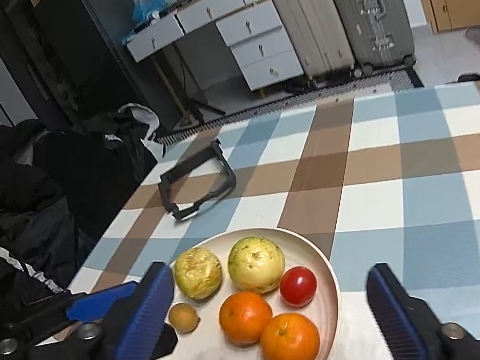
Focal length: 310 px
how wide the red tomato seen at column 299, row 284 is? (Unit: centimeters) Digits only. 2.7
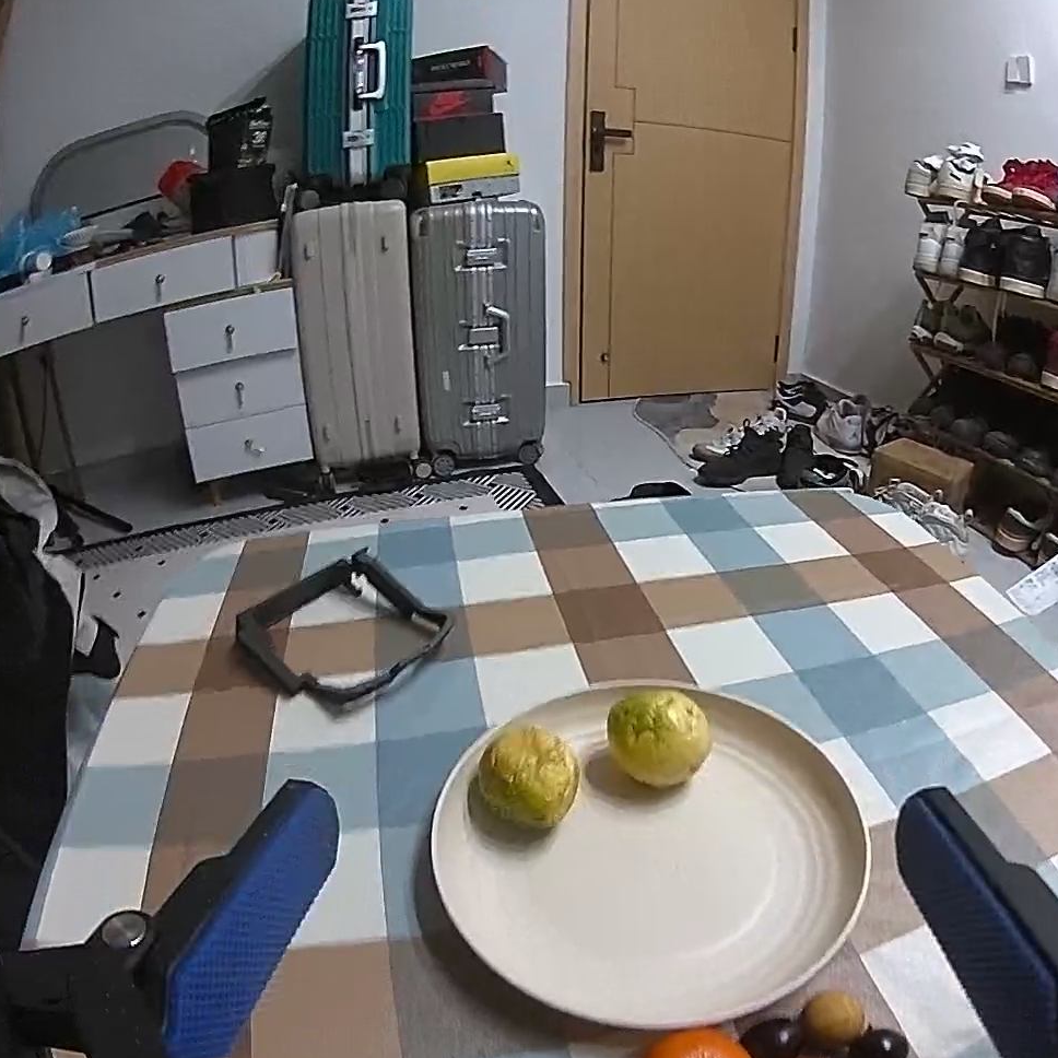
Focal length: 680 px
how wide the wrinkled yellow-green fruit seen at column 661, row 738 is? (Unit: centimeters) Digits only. 5.3
